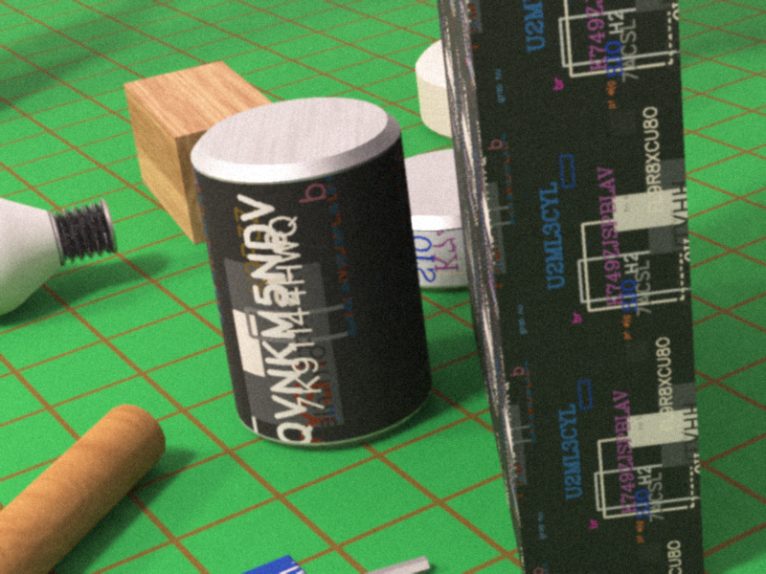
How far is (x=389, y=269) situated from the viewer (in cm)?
57.7

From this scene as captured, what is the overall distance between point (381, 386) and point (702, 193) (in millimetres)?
242

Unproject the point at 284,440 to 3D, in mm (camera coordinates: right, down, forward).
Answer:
(-35, 55, 596)

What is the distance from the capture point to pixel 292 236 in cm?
55.8

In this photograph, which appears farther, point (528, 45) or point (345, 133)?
point (345, 133)

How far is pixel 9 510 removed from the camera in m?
0.54

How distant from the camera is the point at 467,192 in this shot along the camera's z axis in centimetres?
55.7

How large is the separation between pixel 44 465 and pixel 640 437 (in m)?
0.24

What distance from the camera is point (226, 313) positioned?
590mm

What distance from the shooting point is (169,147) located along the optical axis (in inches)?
30.50

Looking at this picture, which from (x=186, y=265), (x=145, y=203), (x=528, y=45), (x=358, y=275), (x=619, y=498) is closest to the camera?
(x=528, y=45)

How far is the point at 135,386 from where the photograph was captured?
2.162 ft

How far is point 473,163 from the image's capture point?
1.616ft

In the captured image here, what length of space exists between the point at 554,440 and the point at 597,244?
0.06 meters

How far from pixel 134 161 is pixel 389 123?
34.7 cm

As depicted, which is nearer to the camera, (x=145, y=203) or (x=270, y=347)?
(x=270, y=347)

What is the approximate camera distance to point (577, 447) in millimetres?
479

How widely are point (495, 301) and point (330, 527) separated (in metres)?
0.12

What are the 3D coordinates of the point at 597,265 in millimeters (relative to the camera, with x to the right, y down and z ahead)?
(58, -6, 455)

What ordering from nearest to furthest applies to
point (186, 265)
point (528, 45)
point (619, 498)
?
point (528, 45) < point (619, 498) < point (186, 265)

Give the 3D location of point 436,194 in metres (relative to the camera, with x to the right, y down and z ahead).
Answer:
(0.023, -0.039, 0.709)

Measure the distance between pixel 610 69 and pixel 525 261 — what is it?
5.8 cm
